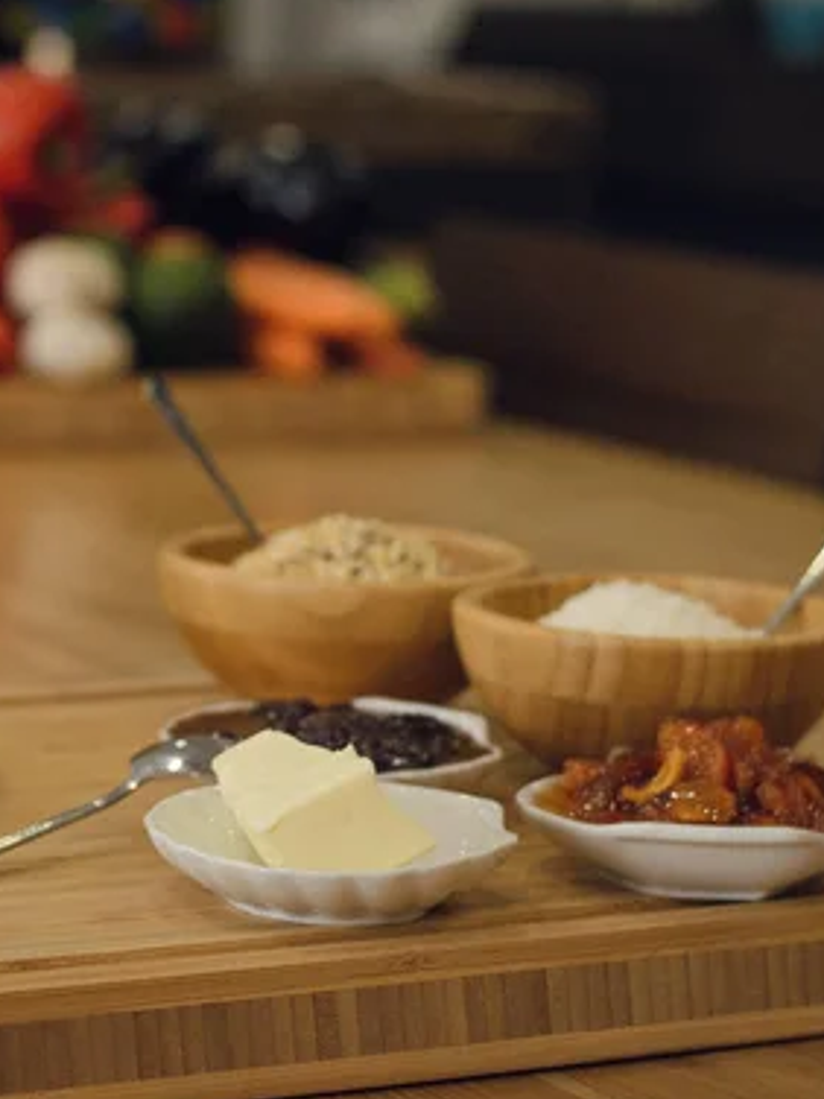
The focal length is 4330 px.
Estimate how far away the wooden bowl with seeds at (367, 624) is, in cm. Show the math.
Edges: (157, 569), (532, 569)
Physical size parallel to the image plane ≈ 17.7 cm
Size in pixels = 532 − 157 = 375 px
Distance from the camera = focal length × physical size / size in pixels = 4330 × 17.7 / 375 = 204.4 cm
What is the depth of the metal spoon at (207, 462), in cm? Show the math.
Edges: (147, 375), (256, 545)
Physical size parallel to the image plane ≈ 10.2 cm
Size in pixels = √((256 − 147)² + (545 − 375)²) = 202 px
Distance from the camera = focal length × physical size / size in pixels = 4330 × 10.2 / 202 = 218.6 cm
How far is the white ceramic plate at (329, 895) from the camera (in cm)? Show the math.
Edges: (152, 847), (516, 842)
Physical size parallel to the image plane ≈ 13.3 cm
Size in pixels = √((516 − 152)² + (847 − 842)²) = 364 px
Distance from the camera = focal length × physical size / size in pixels = 4330 × 13.3 / 364 = 158.2 cm
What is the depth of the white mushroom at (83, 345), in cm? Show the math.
Edges: (18, 345), (133, 345)
Physical size parallel to the image plane ≈ 10.8 cm
Size in pixels = 133 − 18 = 115 px
Distance from the camera = focal length × physical size / size in pixels = 4330 × 10.8 / 115 = 406.6 cm
